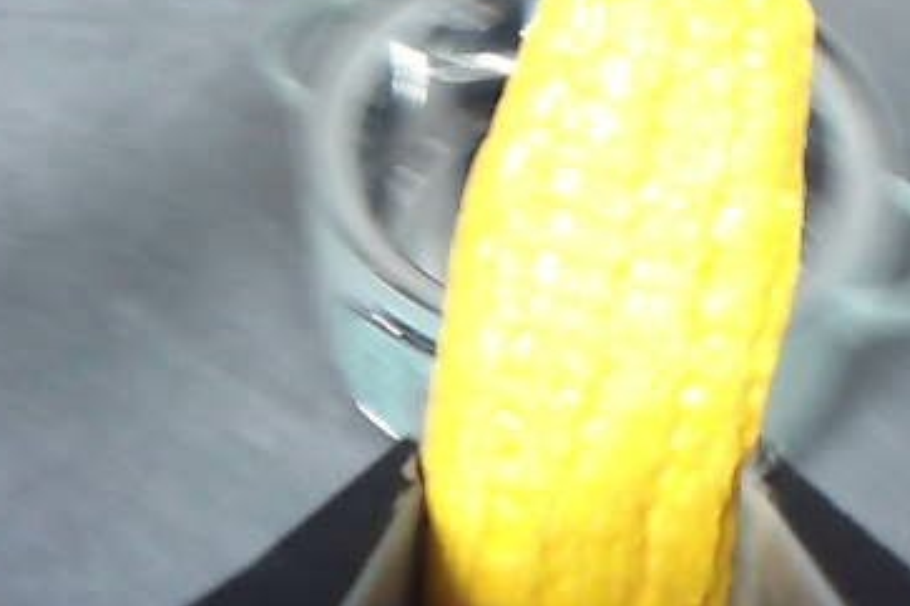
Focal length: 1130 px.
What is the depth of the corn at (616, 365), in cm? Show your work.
Physical size ≈ 3.3 cm
Edge pixels: (440, 338), (766, 388)
Size in pixels = √((766 − 440)² + (388 − 338)²) = 330 px
Depth = focal length × physical size / size in pixels = 1130 × 3.3 / 330 = 11.3 cm
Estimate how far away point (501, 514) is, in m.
0.108
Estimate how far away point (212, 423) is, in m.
0.512
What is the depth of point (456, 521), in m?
0.110
